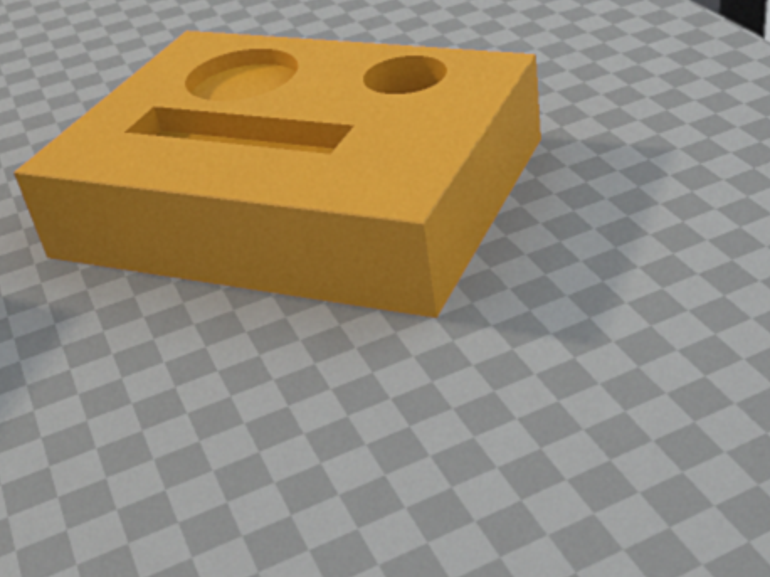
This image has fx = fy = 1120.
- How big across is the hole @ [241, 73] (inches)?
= 1.7
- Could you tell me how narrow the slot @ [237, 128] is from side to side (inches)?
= 0.8
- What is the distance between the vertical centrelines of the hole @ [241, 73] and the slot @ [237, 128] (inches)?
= 1.8
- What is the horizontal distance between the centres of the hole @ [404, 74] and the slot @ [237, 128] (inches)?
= 2.6
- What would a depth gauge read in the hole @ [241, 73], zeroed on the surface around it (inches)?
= 0.3
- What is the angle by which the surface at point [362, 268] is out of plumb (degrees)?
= 0
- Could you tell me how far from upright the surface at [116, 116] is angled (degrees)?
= 90
